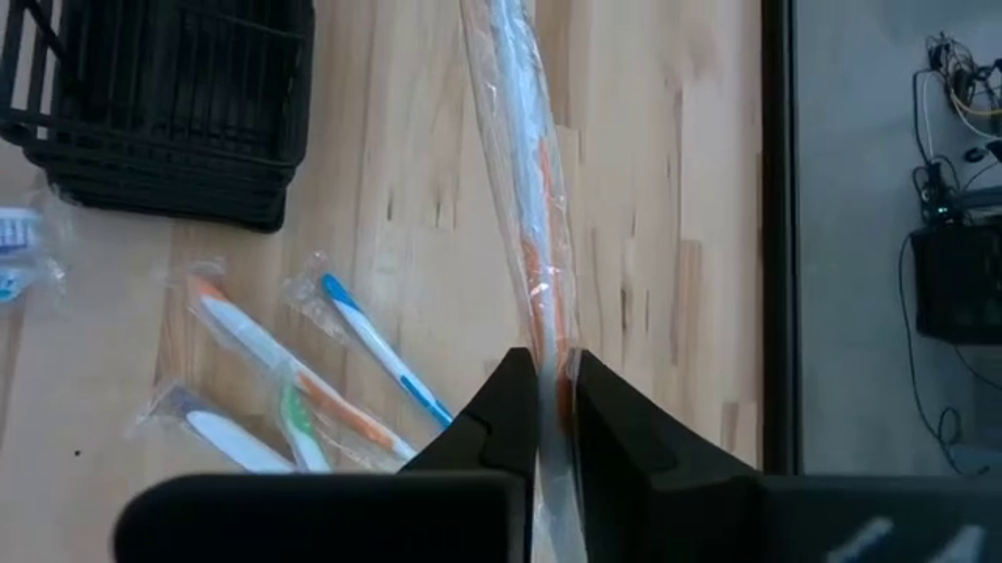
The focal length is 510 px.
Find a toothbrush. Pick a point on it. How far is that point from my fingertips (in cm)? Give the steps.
Where the fingertips would meet: at (550, 370), depth ≈ 10.9 cm
Toothbrush: at (224, 315), depth ≈ 22.3 cm
Ahead = object depth − fingertip depth = 22.3 − 10.9 = 11.4 cm
Right of the fingertips ≈ -13.2 cm
Down from the fingertips ≈ -0.5 cm
Total distance = √(ahead² + right² + down²) = √(11.4² + (-13.2)² + (-0.5)²) = 17.4 cm
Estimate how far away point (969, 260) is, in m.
2.22
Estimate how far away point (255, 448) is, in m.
0.22
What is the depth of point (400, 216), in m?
0.27
